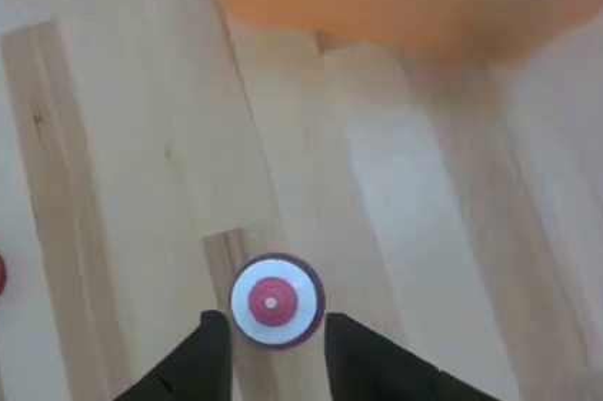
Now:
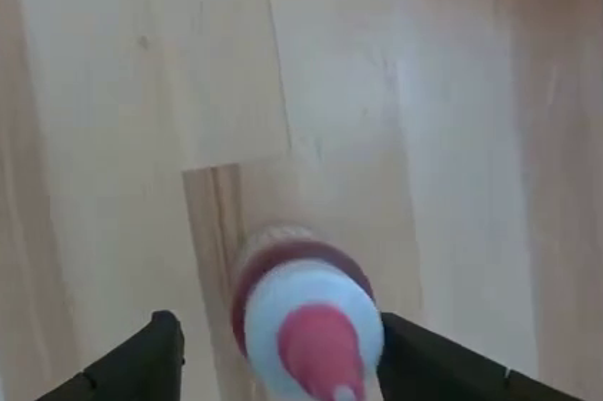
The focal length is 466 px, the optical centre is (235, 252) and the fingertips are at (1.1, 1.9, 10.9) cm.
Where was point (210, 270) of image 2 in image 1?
[228, 309]
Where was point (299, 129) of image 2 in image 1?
[285, 203]
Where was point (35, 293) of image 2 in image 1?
[98, 339]
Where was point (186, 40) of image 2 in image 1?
[197, 149]
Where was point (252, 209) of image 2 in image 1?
[255, 260]
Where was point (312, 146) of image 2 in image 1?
[296, 215]
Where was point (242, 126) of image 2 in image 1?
[241, 201]
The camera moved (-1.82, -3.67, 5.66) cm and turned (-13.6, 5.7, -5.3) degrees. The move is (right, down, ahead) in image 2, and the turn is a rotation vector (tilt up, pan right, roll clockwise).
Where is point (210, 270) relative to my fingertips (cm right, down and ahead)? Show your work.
Same point in image 1: (228, 309)
Lens distortion: small
Corrected for the turn = (228, 309) rotated by (13.6, -5.7, 5.3) degrees = (181, 195)
Parallax in y = 195 − 270 = -75 px
Pixels from centre = 195 − 252 = -57 px
Depth = (focal length × move down − pixels from centre × move ahead) ÷ parallax = (466 × (-3.67) − (-57) × 5.66) ÷ (-75) = (-1710.22 − (-322.62)) ÷ (-75) = -1387.6 ÷ (-75) = 18.5 cm
Right of the camera = (x − centre x) × depth ÷ focal length = (210 − 235) × 18.5 ÷ 466 = -1.0 cm
Down from the camera = (y − centre y) × depth ÷ focal length = (270 − 252) × 18.5 ÷ 466 = 0.7 cm
Offset = (right, down, depth) − fingertips = (-1.0, 0.7, 18.5) − (1.1, 1.9, 10.9) = (-2.1, -1.2, 7.6) cm
Between the fingers? no
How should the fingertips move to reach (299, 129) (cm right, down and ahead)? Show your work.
Same point in image 1: (285, 203)
Lens distortion: small
Corrected for the turn = (285, 203) rotated by (13.6, -5.7, 5.3) degrees = (250, 90)
Parallax in x = 250 − 299 = -49 px
Pixels from centre = 250 − 235 = 15 px
Depth = (focal length × move right − pixels from centre × move ahead) ÷ parallax = (466 × (-1.82) − 15 × 5.66) ÷ (-49) = (-848.12 − 84.9) ÷ (-49) = -933.02 ÷ (-49) = 19.0 cm
Right of the camera = (x − centre x) × depth ÷ focal length = (299 − 235) × 19.0 ÷ 466 = 2.6 cm
Down from the camera = (y − centre y) × depth ÷ focal length = (129 − 252) × 19.0 ÷ 466 = -5.0 cm
Offset = (right, down, depth) − fingertips = (2.6, -5.0, 19.0) − (1.1, 1.9, 10.9) = (1.5, -6.9, 8.1) cm
Between the fingers? no
